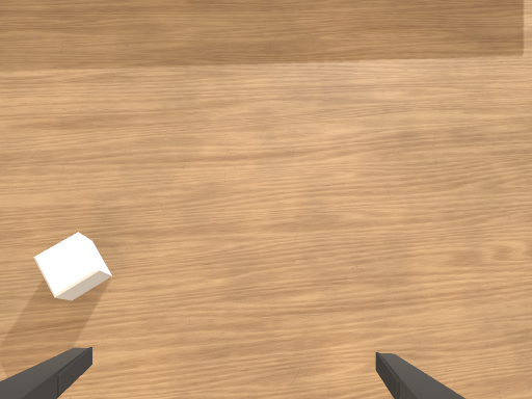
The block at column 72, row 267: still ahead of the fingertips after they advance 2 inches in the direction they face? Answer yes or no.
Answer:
yes
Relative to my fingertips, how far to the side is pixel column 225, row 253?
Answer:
left: 0.6 inches
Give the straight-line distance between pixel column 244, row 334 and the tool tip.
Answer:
4.5 inches
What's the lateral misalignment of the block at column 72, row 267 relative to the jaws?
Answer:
left: 4.1 inches
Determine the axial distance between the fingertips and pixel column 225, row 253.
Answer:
5.0 inches
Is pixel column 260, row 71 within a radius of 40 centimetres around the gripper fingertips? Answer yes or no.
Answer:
yes
